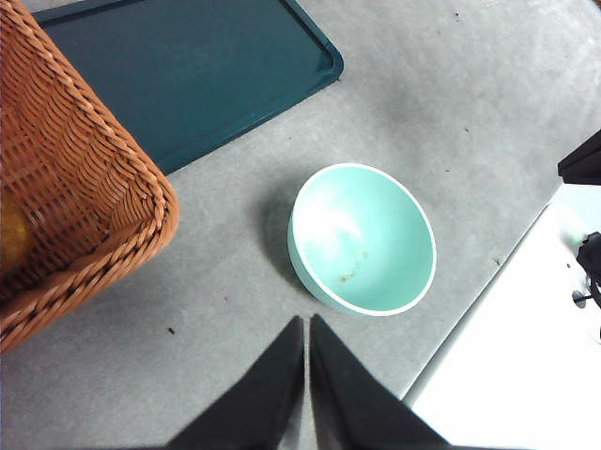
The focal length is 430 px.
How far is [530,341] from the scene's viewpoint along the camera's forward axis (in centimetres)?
41.2

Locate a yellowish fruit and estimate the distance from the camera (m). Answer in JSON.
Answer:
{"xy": [8, 233], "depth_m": 0.234}

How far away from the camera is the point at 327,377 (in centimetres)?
8.7

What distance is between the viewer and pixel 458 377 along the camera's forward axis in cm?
36.6

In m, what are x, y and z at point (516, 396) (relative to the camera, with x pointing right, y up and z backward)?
(0.185, -0.152, -0.381)

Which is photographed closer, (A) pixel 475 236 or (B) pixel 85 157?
(B) pixel 85 157

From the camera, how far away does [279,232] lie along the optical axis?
35.1 cm

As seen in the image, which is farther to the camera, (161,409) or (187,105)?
(187,105)

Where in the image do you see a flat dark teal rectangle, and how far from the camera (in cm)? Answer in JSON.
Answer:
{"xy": [189, 76], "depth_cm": 36.9}

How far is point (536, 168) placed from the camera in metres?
0.52

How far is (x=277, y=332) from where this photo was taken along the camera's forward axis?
318 millimetres

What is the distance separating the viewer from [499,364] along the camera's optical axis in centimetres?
38.7

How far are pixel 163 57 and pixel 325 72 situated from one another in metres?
0.16

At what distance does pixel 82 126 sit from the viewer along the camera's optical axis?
0.871 feet

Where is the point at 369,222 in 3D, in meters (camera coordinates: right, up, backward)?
(0.056, 0.003, -0.382)

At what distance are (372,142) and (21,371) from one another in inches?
13.43

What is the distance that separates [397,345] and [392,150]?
19.6cm

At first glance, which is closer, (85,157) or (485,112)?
(85,157)

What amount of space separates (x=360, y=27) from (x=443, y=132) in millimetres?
154
